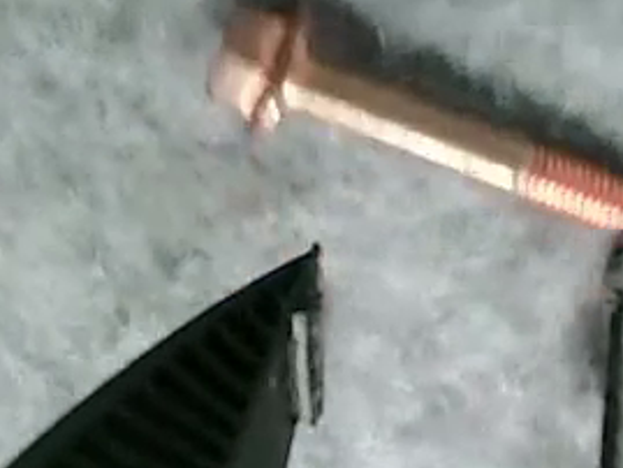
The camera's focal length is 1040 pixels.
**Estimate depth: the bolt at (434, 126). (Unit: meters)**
It's 0.162 m away.

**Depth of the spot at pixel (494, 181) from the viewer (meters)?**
The spot at pixel (494, 181) sits about 0.165 m away.

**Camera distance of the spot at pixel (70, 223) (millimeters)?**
Approximately 185 mm.

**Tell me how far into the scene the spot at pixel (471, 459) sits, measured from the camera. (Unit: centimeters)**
20.0 cm or so.

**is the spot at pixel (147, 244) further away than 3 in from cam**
yes

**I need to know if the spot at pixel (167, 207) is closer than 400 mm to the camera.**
yes

